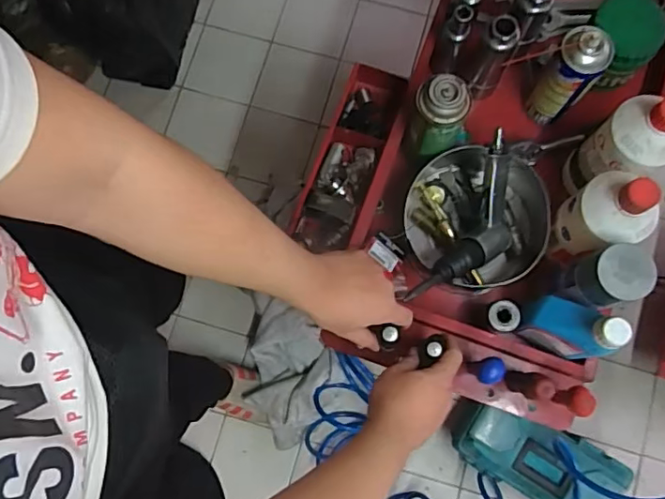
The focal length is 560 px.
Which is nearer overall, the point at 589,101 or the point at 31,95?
the point at 31,95

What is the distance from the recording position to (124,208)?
0.372 meters

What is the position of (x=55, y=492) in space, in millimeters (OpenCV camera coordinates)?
(-152, 134, 308)

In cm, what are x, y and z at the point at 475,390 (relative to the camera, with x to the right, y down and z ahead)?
(18.7, 18.5, 73.2)

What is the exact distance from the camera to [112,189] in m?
0.357

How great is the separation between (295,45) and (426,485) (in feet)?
4.102

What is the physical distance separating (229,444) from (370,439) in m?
0.996

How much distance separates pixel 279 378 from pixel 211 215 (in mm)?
983

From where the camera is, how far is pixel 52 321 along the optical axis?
35.9 cm

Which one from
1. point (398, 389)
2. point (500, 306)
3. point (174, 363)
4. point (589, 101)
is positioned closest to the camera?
point (398, 389)

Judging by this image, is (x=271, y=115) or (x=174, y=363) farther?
(x=271, y=115)

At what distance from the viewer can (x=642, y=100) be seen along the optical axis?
0.657 meters

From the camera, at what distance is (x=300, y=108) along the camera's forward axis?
160.5 cm

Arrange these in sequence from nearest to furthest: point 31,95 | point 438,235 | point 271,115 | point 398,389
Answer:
point 31,95
point 398,389
point 438,235
point 271,115

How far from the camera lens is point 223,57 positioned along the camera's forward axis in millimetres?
1643

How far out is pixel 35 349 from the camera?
1.119ft

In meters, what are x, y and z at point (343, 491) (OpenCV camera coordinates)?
(0.009, 0.187, 0.432)

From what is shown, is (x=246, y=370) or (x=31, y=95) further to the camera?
(x=246, y=370)

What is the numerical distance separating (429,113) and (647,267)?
0.973 feet

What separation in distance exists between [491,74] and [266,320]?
0.805 m

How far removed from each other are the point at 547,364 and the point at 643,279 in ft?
0.622

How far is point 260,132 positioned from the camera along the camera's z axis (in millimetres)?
1625

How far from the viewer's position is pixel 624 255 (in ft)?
1.961
